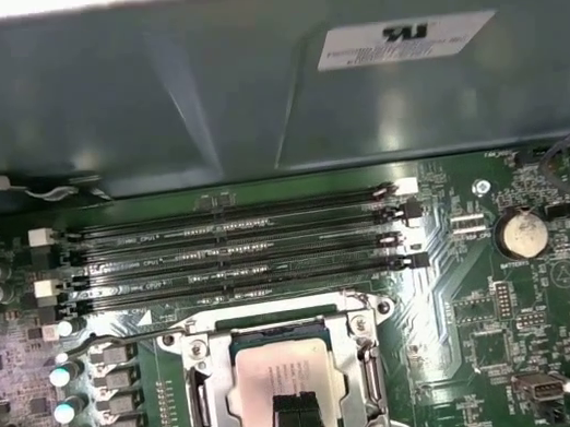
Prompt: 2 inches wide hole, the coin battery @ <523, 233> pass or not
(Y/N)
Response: Y.

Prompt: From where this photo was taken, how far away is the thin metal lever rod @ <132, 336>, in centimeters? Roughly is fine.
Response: 18 centimeters.

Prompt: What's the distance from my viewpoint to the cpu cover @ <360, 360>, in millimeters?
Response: 183 millimeters.

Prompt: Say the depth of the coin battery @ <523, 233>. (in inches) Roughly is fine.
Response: 7 inches.

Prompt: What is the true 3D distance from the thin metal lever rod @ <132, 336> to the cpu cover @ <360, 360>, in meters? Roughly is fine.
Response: 0.10 meters.

